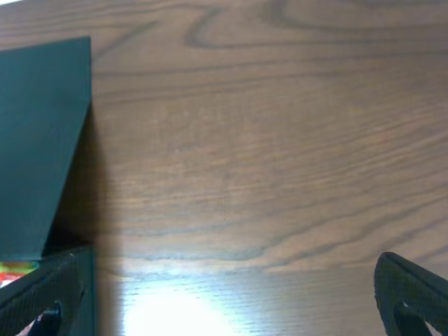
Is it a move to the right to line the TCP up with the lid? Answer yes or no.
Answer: no
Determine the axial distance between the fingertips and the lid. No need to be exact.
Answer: 24 cm
